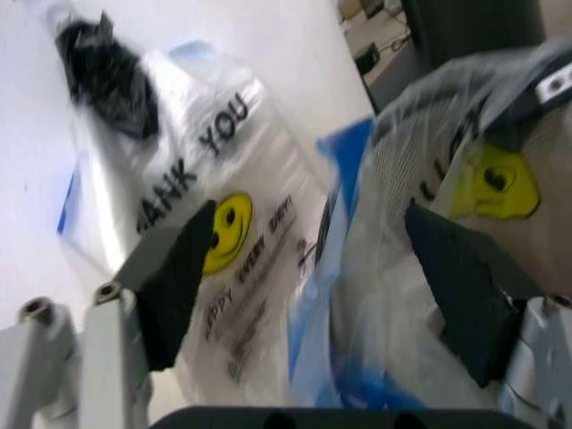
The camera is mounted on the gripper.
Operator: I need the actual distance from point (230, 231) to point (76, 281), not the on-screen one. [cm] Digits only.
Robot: 19
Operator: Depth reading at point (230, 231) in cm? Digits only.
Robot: 42
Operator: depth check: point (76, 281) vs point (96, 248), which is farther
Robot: point (76, 281)
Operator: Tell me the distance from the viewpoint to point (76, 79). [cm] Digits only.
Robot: 33
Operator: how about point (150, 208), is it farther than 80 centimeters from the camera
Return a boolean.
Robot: false
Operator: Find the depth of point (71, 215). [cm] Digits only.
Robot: 32
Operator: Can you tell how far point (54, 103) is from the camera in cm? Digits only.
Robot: 34
